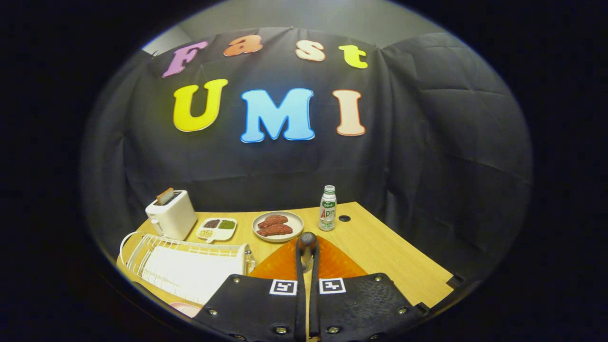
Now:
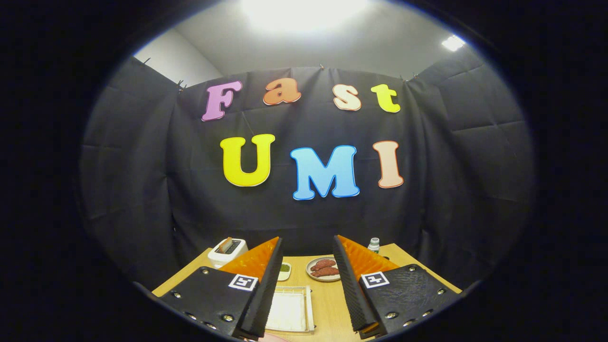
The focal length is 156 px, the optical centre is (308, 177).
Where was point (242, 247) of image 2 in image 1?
[182, 198]
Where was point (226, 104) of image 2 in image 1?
[188, 60]
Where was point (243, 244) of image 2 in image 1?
[184, 195]
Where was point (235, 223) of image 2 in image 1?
[178, 172]
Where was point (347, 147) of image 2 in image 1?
[304, 90]
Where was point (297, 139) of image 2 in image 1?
[251, 83]
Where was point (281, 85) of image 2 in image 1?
[245, 40]
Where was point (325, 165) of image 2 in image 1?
[277, 106]
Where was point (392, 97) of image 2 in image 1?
[360, 56]
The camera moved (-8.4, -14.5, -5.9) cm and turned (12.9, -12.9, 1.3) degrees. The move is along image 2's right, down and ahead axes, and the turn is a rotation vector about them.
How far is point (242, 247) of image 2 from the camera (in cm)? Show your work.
Same point in image 1: (182, 198)
Lens distortion: too large to triangulate
Depth ≈ 57.3 cm
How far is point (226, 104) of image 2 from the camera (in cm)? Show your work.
Same point in image 1: (188, 60)
Lens distortion: too large to triangulate
Depth ≈ 78.1 cm
